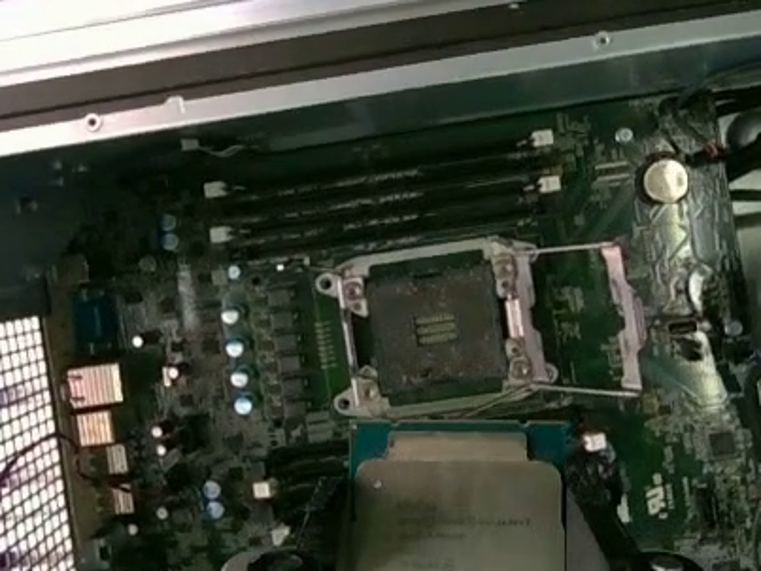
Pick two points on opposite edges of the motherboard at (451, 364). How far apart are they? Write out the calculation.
Real size: about 30.4 cm
Opposite edges: (67, 397), (748, 340)
Apparent size = sqrt((748 - 67)^2 + (397 - 340)^2) = 683 px
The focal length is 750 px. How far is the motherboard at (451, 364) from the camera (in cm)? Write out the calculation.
Distance from the camera = focal length * real size / apparent size = 750 * 30.4 / 683 = 33.4 cm
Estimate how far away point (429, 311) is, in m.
0.345
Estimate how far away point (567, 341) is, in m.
0.345
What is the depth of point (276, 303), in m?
0.341
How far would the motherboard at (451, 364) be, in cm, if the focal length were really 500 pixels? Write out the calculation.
Distance from the camera = focal length * real size / apparent size = 500 * 30.4 / 683 = 22.3 cm
